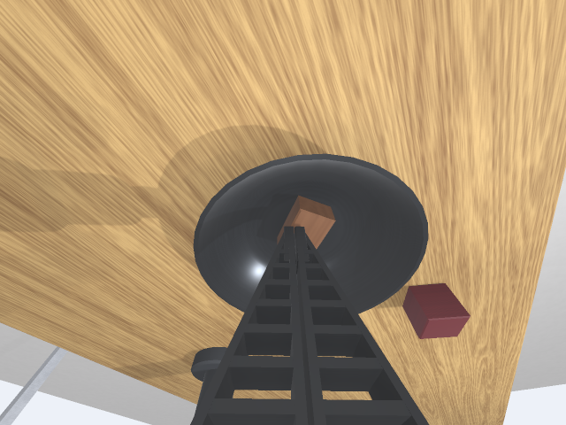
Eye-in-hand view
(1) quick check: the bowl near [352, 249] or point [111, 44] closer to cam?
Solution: Going with point [111, 44].
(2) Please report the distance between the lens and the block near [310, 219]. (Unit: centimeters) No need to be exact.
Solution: The camera is 15 cm from the block near [310, 219].
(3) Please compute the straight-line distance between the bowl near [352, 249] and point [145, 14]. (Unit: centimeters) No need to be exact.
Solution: I get 21 cm.
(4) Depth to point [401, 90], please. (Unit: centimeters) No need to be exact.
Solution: 13 cm.
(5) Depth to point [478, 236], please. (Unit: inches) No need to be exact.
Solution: Approximately 7 in.
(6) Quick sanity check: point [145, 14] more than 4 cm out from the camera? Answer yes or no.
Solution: yes
